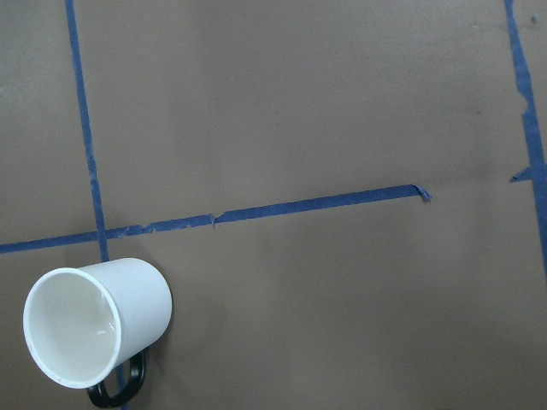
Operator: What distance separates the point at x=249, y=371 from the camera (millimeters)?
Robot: 362 mm
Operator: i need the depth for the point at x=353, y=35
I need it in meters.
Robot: 0.331 m
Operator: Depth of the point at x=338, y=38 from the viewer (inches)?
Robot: 13.2 in
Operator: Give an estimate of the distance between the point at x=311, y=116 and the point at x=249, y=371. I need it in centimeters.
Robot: 23.6 cm
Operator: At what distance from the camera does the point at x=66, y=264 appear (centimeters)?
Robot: 41.7 cm
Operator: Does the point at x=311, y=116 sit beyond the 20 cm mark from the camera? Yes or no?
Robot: yes
